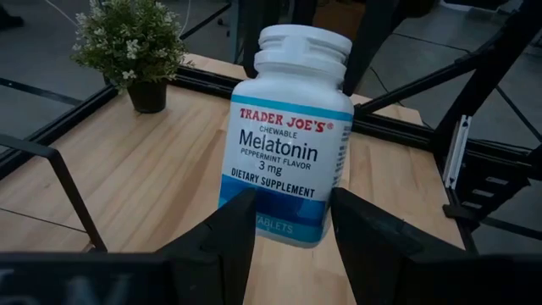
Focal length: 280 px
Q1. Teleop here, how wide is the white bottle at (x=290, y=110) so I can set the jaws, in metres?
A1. 0.048

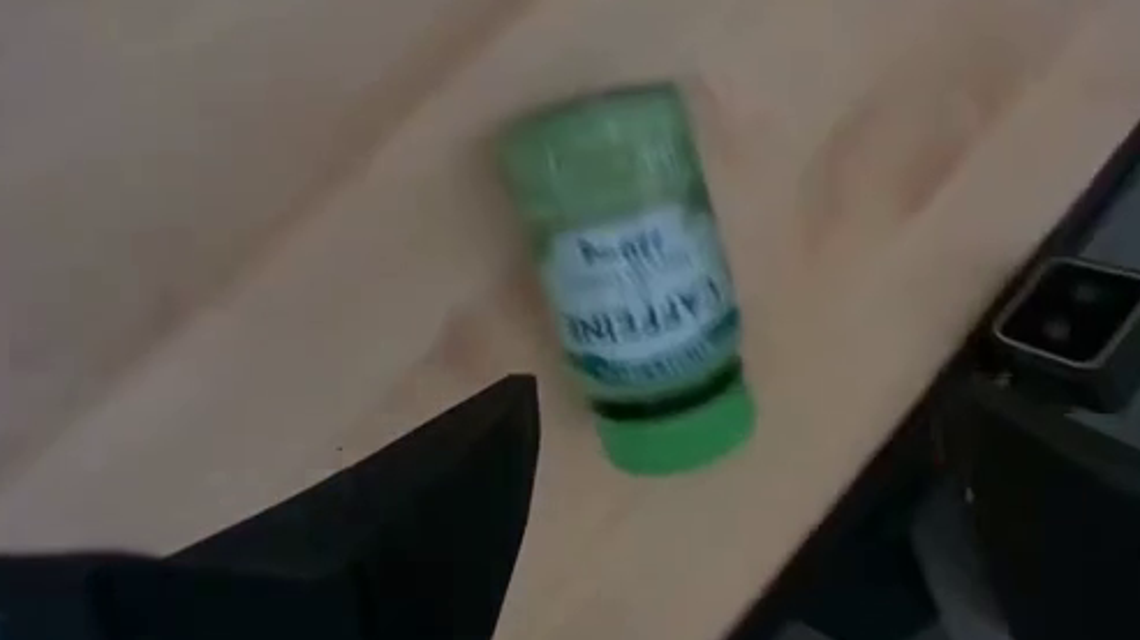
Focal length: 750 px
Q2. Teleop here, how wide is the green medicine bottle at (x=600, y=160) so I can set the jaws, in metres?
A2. 0.044

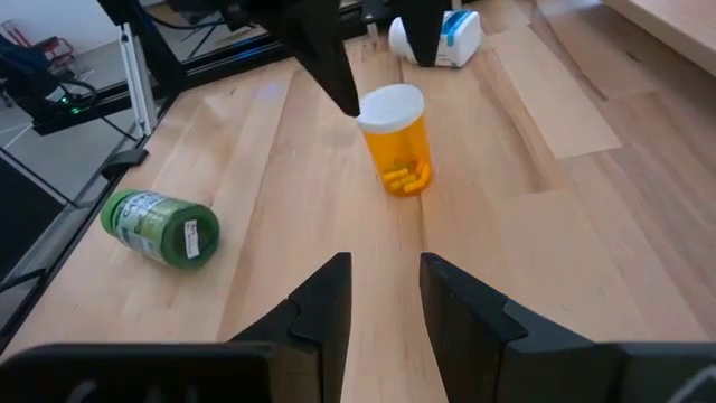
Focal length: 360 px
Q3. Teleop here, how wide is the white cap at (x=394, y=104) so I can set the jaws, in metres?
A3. 0.042

